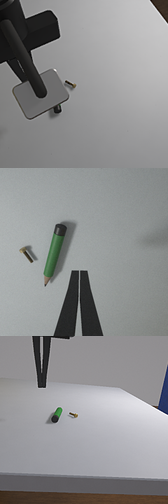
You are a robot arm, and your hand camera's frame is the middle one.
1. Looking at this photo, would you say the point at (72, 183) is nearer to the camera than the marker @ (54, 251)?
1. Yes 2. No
1
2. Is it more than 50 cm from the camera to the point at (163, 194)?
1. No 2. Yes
1
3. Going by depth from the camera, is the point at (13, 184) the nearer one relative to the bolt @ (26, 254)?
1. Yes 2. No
1
